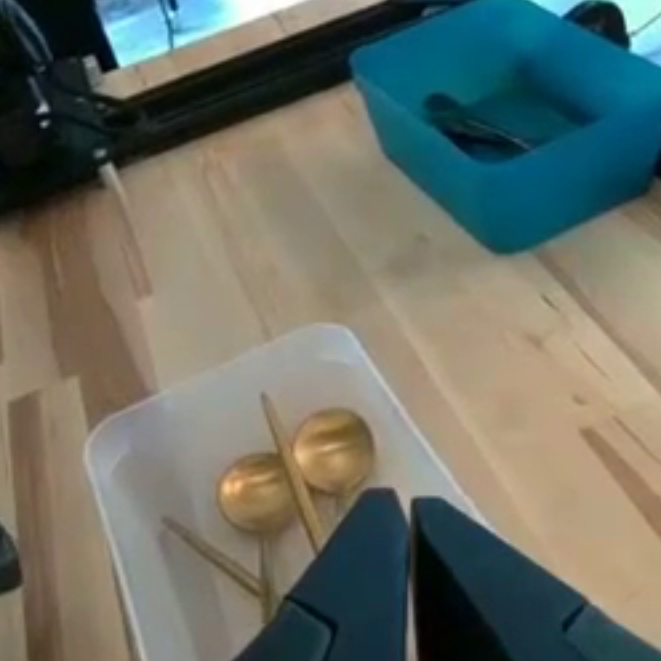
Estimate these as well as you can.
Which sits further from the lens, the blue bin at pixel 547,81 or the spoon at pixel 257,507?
The blue bin is the more distant one.
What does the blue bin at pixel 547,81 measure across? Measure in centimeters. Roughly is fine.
I'd estimate 16 cm.
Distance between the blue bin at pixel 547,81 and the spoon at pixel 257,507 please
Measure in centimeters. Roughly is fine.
I'd say 37 cm.
